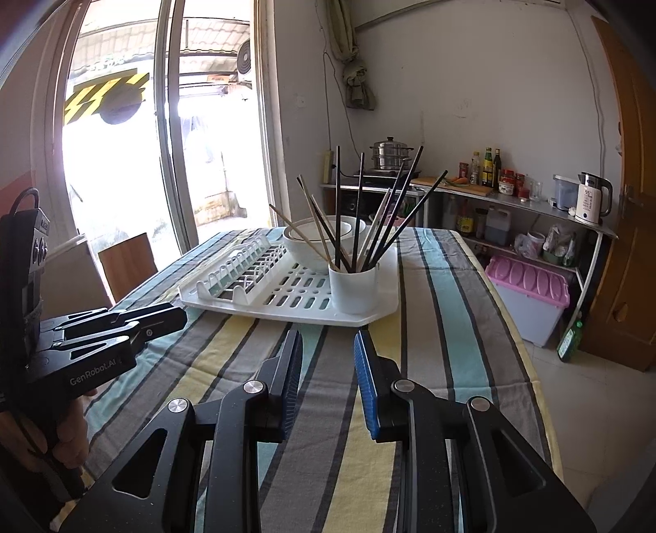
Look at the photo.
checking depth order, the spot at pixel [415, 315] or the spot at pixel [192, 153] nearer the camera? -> The spot at pixel [415, 315]
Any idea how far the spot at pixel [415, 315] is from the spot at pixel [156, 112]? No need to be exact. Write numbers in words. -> One hundred forty-five centimetres
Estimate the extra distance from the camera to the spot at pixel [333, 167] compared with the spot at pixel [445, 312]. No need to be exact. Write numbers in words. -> One hundred thirty-three centimetres
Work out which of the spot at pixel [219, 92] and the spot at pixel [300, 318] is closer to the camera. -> The spot at pixel [300, 318]
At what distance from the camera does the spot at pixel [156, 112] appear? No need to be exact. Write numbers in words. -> Eighty-eight centimetres
